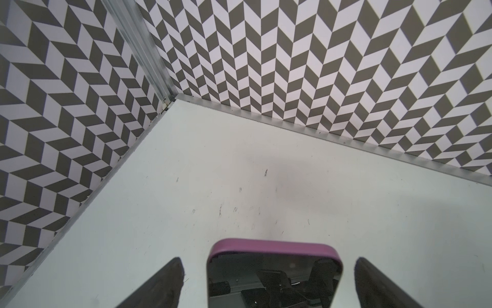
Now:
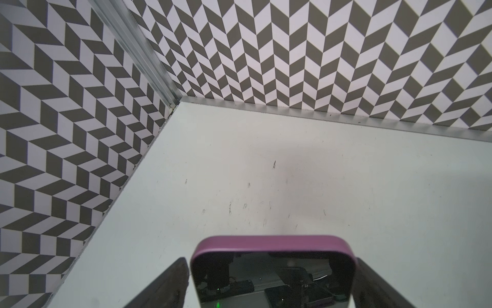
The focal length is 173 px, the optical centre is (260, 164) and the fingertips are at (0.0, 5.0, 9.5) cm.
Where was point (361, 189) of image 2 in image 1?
[342, 203]
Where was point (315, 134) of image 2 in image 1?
[304, 148]
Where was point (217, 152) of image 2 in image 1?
[210, 154]
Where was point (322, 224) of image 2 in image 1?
[306, 232]
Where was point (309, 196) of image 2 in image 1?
[296, 206]
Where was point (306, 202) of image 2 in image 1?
[293, 210]
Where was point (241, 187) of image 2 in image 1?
[232, 191]
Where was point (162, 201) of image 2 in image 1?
[150, 197]
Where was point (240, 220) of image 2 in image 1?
[230, 223]
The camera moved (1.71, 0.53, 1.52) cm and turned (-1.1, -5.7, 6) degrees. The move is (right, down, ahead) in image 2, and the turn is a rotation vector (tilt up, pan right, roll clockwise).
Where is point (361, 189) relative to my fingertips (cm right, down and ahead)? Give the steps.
In image 1: (342, 203)
Lens distortion: small
Without the rotation = (342, 203) rotated by (1.1, 5.7, -6) degrees = (368, 191)
Parallax in x = 368 - 361 = 7 px, too small to triangulate
Depth by eye ≈ 25.2 cm
Right of the camera ≈ 14.6 cm
Down from the camera ≈ 3.3 cm
From the fingertips = (right, down, depth) - fingertips = (14.6, 3.3, 25.2) - (0.0, 5.0, 9.5) = (14.6, -1.7, 15.7) cm
Is that point where the fingertips would close? no
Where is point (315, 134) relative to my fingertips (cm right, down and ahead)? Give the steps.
In image 1: (304, 148)
Lens distortion: small
Without the rotation = (304, 148) rotated by (1.1, 5.7, -6) degrees = (321, 139)
Parallax in x = 321 - 315 = 6 px, too small to triangulate
Depth by eye ≈ 31.3 cm
Right of the camera ≈ 9.8 cm
Down from the camera ≈ -5.2 cm
From the fingertips = (right, down, depth) - fingertips = (9.8, -5.2, 31.3) - (0.0, 5.0, 9.5) = (9.8, -10.2, 21.8) cm
Is that point where the fingertips would close? no
